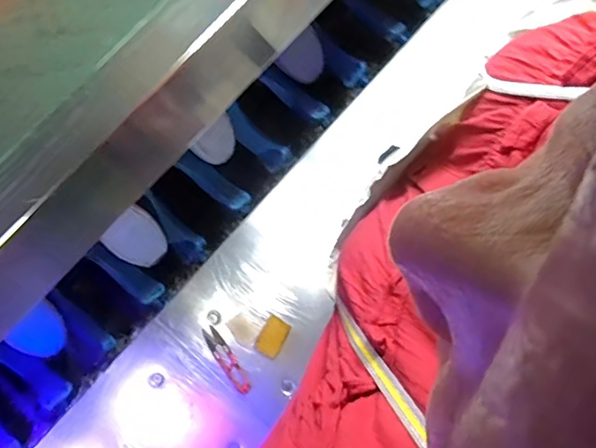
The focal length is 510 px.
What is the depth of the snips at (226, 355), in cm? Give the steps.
Endpoints: (203, 328), (246, 393)
True size ≈ 10.6 cm
Size in pixels = √((246 - 203)² + (393 - 328)²) = 78 px
Distance from the camera = focal length · true size / size in pixels = 510 · 10.6 / 78 = 69.3 cm
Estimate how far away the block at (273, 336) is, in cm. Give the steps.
Endpoints: (282, 319), (262, 354)
True size ≈ 5.5 cm
Size in pixels = √((282 - 262)² + (354 - 319)²) = 40 px
Distance from the camera = focal length · true size / size in pixels = 510 · 5.5 / 40 = 70.1 cm
